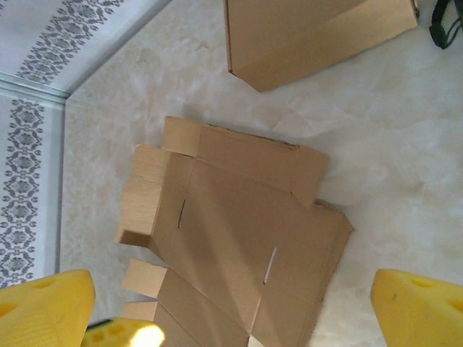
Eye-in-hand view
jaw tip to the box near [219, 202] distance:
243 mm
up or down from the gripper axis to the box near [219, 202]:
down
